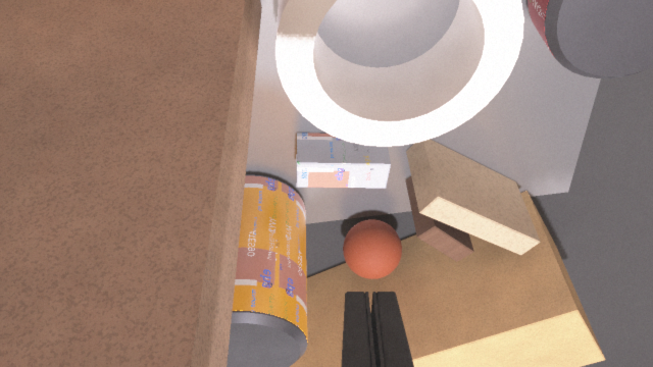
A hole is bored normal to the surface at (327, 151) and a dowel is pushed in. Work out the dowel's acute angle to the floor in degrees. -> 0
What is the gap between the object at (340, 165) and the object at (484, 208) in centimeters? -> 1.6
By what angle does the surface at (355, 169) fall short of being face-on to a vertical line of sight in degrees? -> 2
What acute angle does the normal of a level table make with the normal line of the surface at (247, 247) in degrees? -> 90
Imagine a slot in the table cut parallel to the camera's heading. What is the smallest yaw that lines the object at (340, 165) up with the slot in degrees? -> 84
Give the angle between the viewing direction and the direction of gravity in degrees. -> 46
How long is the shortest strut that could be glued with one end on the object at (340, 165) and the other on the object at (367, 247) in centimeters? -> 5.0
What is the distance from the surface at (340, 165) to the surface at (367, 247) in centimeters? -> 7.7
